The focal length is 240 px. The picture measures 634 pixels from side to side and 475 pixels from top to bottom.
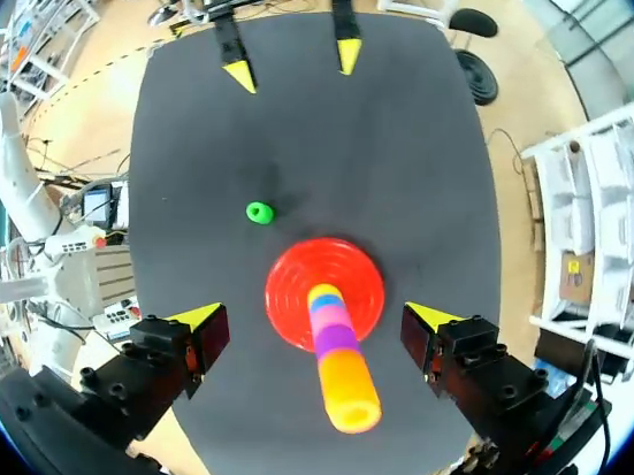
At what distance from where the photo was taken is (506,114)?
1.032 meters

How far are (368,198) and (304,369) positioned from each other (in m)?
0.289

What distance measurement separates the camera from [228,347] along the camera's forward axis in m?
0.351

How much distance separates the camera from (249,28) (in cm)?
34.1

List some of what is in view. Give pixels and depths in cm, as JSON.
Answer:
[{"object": "orange cylinder", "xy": [349, 391], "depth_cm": 11.8}]

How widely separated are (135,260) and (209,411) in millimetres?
318

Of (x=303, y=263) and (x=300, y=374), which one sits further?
(x=300, y=374)

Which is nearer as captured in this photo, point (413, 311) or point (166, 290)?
point (413, 311)

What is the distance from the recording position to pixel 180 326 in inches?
2.89

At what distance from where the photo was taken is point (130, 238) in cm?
34.9

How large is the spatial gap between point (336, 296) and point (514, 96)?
5.989 feet

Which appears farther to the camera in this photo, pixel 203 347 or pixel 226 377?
pixel 226 377

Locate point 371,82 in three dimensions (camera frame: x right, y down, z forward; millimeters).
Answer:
(91, -263, 346)

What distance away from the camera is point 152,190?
0.348m

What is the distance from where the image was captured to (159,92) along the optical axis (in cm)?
34.4

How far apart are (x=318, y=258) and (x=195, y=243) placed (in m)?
0.195

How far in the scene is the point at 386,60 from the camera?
0.344 metres

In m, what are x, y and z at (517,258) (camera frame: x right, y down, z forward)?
(1.151, 0.142, 1.052)
